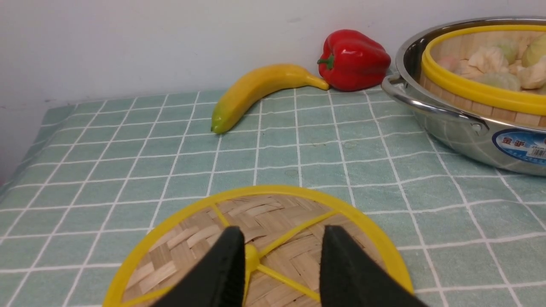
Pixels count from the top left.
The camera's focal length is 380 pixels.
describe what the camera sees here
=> A tiled countertop with a banana, a red pepper, a metal bowl holding a yellow-rimmed basket of pale items, and a round woven yellow-rimmed piece near the dark gripper fingers.
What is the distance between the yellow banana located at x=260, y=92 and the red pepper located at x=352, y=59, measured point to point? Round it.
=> 5 in.
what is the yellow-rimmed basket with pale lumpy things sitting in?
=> a shiny metal bowl
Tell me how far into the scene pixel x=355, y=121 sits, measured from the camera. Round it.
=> 18 in.
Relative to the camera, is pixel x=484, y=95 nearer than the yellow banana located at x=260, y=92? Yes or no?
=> Yes.
